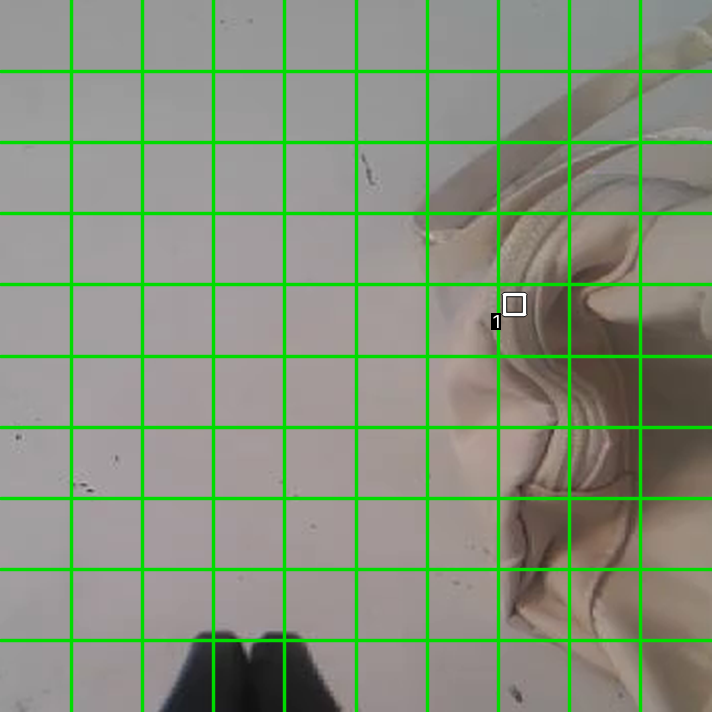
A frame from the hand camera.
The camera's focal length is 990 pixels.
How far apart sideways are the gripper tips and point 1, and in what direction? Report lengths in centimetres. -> right by 6.2
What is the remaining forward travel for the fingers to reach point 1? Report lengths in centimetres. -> 12.3
